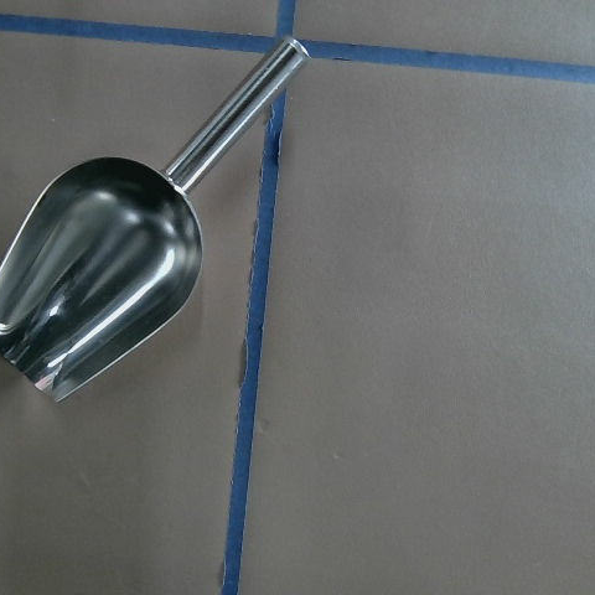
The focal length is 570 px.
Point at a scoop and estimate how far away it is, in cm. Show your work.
Position in the image: (101, 267)
Edge pixels: (4, 356), (307, 54)
Size in pixels = √((307 - 4)² + (356 - 54)²) = 428 px
Real size ≈ 23.6 cm
Distance = focal length × real size / size in pixels = 570 × 23.6 / 428 = 31.4 cm
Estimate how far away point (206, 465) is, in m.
0.350
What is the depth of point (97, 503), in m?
0.351
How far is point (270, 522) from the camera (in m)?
0.350
